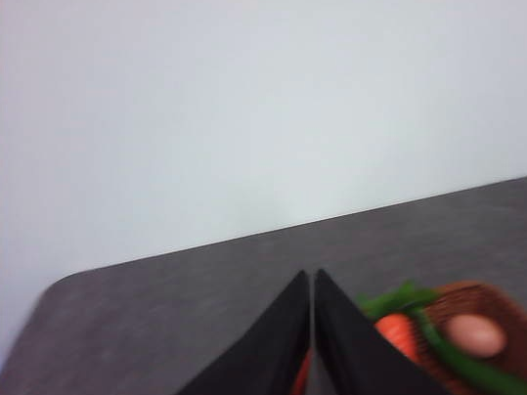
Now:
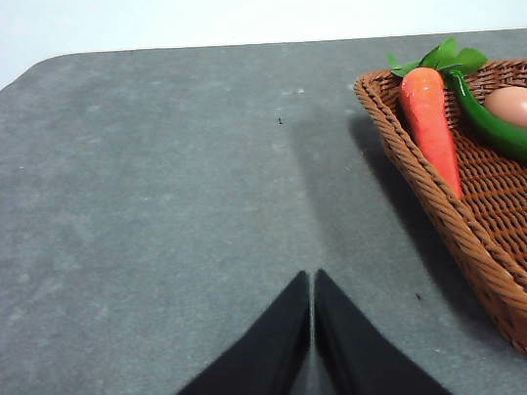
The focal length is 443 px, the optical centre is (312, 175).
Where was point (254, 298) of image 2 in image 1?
out of view
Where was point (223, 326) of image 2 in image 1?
out of view
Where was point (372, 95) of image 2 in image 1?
hidden
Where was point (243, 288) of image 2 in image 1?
out of view
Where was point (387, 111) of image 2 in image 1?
hidden
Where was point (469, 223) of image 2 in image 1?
out of view
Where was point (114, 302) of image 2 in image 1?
out of view
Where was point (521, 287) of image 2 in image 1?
out of view
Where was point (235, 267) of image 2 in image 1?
out of view
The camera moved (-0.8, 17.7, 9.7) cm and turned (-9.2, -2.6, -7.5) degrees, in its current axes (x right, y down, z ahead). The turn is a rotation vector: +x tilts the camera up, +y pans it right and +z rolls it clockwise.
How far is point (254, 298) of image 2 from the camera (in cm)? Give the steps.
Same point in image 1: out of view, so can't triangulate
Depth by eye ~ 26.9 cm
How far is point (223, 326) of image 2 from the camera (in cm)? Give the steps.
Same point in image 1: out of view, so can't triangulate
Depth by eye ~ 25.3 cm
